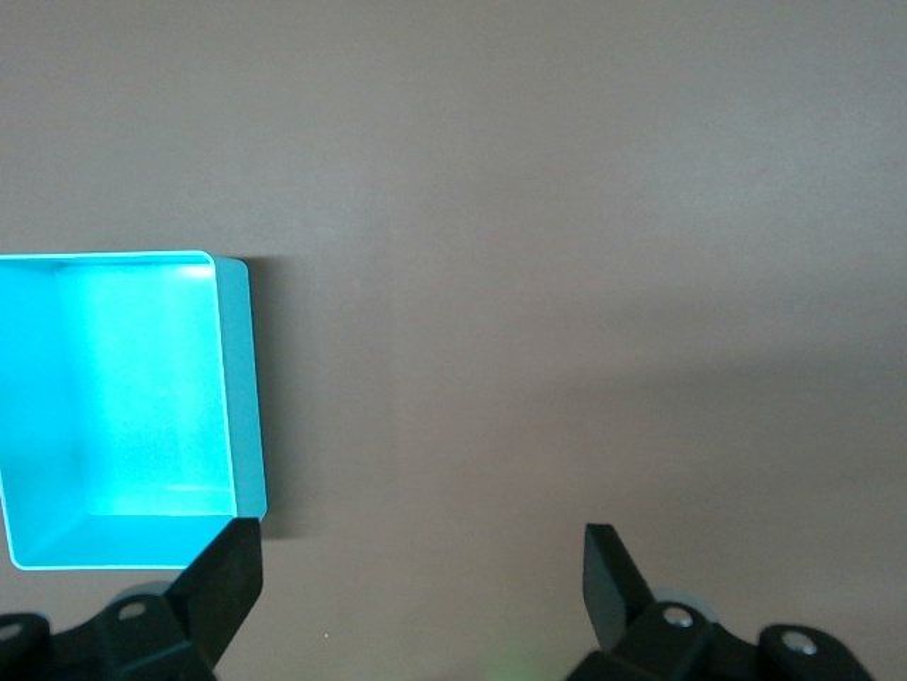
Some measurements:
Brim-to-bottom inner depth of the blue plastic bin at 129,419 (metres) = 0.089
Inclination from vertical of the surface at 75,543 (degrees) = 4
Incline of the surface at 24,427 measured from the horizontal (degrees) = 86
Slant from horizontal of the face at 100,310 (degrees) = 0
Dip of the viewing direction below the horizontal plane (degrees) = 82
